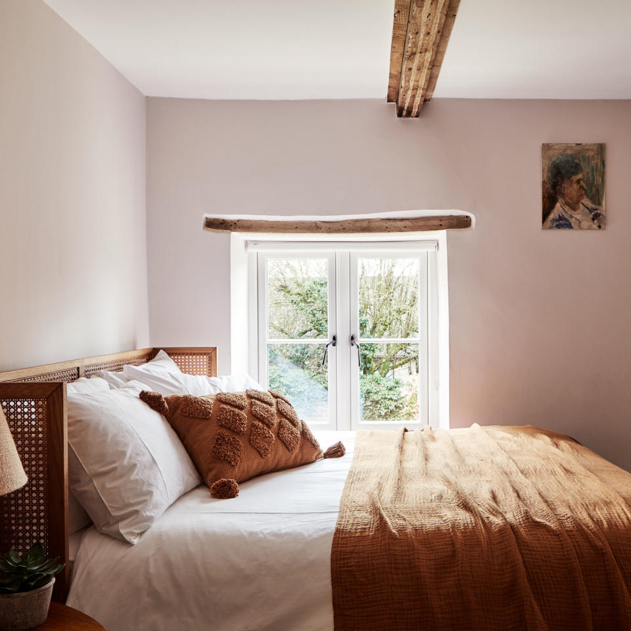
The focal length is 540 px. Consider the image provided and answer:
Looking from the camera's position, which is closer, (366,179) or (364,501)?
(364,501)

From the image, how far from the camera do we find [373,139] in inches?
124

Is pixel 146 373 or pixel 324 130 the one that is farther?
pixel 324 130

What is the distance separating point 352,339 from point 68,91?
7.04 ft

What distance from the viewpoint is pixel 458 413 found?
3.14m

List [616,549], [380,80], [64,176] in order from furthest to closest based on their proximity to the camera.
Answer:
1. [380,80]
2. [64,176]
3. [616,549]

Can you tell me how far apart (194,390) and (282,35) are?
63.9 inches

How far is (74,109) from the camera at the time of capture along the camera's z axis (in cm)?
236

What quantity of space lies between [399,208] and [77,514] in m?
2.29

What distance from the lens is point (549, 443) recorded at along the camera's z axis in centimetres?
243

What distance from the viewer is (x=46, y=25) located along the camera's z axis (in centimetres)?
216

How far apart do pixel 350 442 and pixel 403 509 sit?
0.96 meters

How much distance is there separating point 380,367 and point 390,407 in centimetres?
28

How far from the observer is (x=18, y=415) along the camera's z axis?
150cm

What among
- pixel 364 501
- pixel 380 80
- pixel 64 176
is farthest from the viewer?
pixel 380 80

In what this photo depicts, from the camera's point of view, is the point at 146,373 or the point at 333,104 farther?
the point at 333,104

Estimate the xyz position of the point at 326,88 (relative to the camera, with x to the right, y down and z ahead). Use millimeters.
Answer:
(60, -1262, 3021)

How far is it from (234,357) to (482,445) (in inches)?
60.2

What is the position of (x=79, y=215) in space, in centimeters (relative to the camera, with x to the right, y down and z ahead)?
(-104, -44, 239)

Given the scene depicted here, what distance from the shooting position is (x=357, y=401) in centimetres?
362

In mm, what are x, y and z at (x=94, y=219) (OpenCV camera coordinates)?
(-1029, -446, 2537)

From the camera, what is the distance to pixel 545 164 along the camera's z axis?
123 inches

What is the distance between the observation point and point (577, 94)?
3092mm
